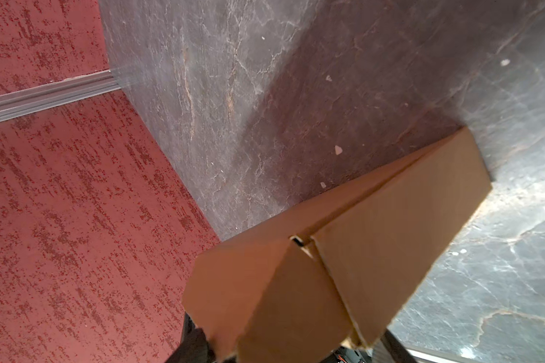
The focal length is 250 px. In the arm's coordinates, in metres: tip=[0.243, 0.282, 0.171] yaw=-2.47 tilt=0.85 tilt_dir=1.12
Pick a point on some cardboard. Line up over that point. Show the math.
Cardboard: at (307, 284)
Spot straight below the gripper: (445, 157)
Gap right in the picture ≈ 0.000 m
Gap up in the picture ≈ 0.028 m, after correcting for the viewing angle (in raw pixels, the point is below the landing spot)
Picture right, in the arm's axes = (cos(yaw), sin(yaw)) = (cos(-2.47), sin(-2.47)) = (-0.783, -0.622)
Picture up, in the arm's axes = (-sin(yaw), cos(yaw)) = (0.622, -0.783)
Move = gap right × picture right + gap up × picture up = 0.000 × (-0.783, -0.622) + 0.028 × (0.622, -0.783) = (0.017, -0.022) m
New position = tip + move = (0.243, 0.282) + (0.017, -0.022) = (0.260, 0.260) m
Distance to move = √(0.017² + (-0.022)²) = 0.028 m
Lined up to begin with (within 0.02 m)? 0.028 ≥ 0.02, so no
